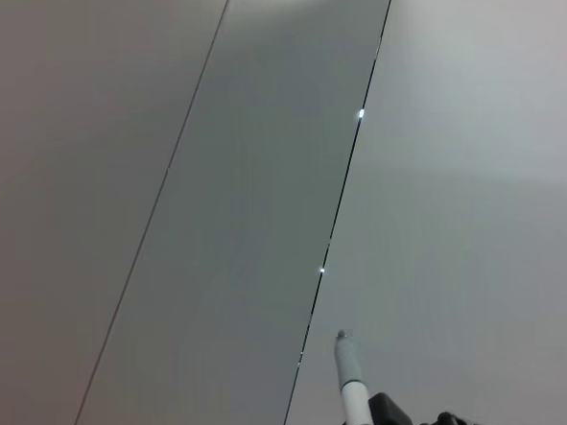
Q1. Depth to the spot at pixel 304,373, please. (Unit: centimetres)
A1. 83.3 cm

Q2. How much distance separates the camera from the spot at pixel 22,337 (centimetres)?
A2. 42.4 cm

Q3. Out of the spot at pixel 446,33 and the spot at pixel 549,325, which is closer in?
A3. the spot at pixel 549,325

